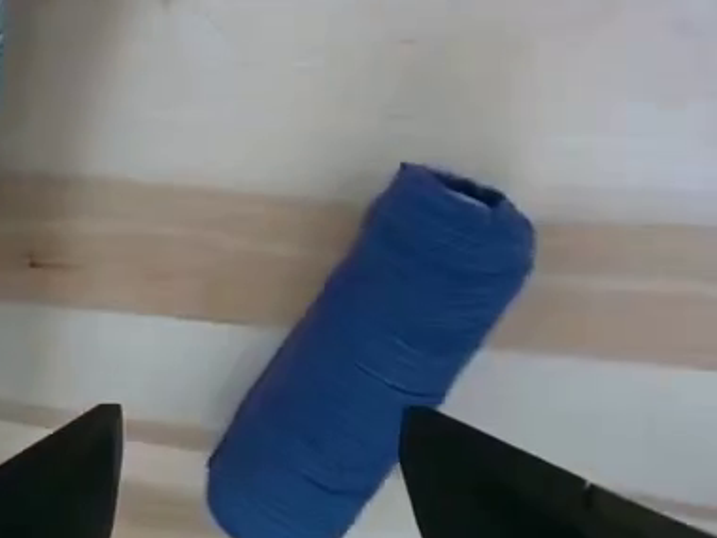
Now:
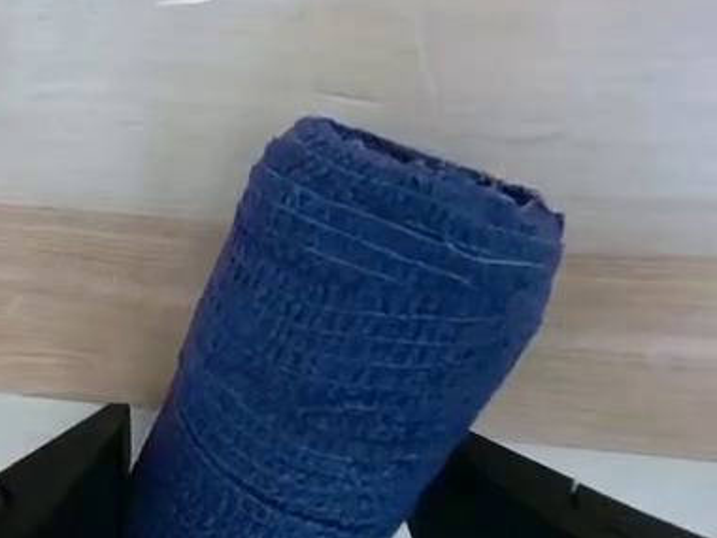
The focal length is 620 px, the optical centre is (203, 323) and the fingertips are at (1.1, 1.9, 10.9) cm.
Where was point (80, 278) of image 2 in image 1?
[219, 235]
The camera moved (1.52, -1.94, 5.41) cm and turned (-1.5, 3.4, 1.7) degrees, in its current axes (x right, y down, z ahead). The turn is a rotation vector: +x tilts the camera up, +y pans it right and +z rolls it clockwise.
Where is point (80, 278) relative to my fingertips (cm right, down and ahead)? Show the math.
Same point in image 1: (219, 235)
Lens distortion: small
Without the rotation = (219, 235) rotated by (1.5, -3.4, -1.7) degrees = (179, 218)
Parallax in x = 179 - 80 = 99 px
Pixels from centre = 179 - 203 = -24 px
Depth = (focal length × move right - pixels from centre × move ahead) / parallax = (620 × 1.52 - (-24) × 5.41) / 99 = (942.4 - (-129.84)) / 99 = 1072.24 / 99 = 10.8 cm
Right of the camera = (x - centre x) × depth / focal length = (80 - 203) × 10.8 / 620 = -2.1 cm
Down from the camera = (y - centre y) × depth / focal length = (278 - 323) × 10.8 / 620 = -0.8 cm
From the fingertips = (right, down, depth) - fingertips = (-2.1, -0.8, 10.8) - (1.1, 1.9, 10.9) = (-3.2, -2.7, -0.1) cm
Between the fingers? no
